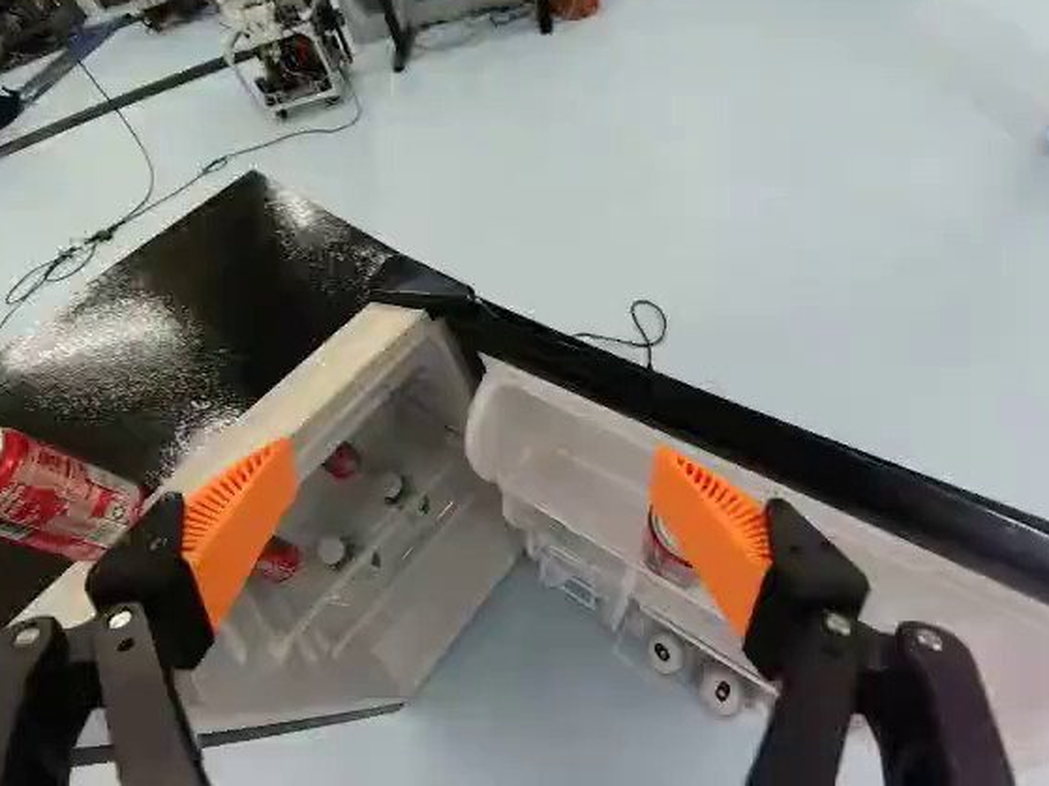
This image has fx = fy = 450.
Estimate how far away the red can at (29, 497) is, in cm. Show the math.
Actual size ~ 5.8 cm
Edges: (17, 543), (44, 443)
Apparent size = sqrt((44 - 17)**2 + (543 - 443)**2) = 104 px
Distance from the camera = focal length * actual size / apparent size = 450 * 5.8 / 104 = 25.1 cm
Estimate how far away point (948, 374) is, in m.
1.036
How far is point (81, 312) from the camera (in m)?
0.481
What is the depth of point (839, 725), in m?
0.083
